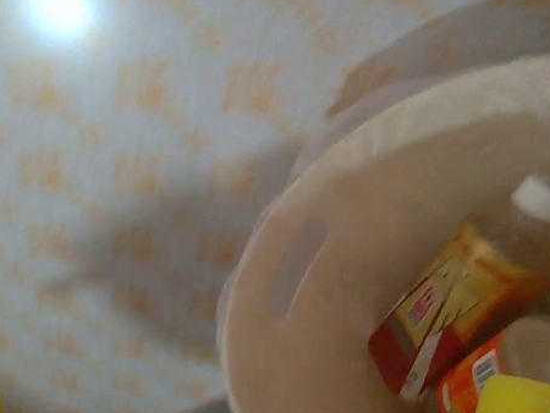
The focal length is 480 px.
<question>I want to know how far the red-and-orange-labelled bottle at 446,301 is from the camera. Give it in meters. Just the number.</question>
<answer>0.327</answer>
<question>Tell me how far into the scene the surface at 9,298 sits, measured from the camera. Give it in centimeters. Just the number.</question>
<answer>56.5</answer>
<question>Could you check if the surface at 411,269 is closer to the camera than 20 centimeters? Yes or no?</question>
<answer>no</answer>
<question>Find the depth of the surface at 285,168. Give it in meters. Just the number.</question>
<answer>0.459</answer>
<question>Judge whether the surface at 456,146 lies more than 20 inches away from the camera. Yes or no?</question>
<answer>no</answer>
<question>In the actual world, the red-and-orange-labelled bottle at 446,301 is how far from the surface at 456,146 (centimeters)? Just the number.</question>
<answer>10.9</answer>
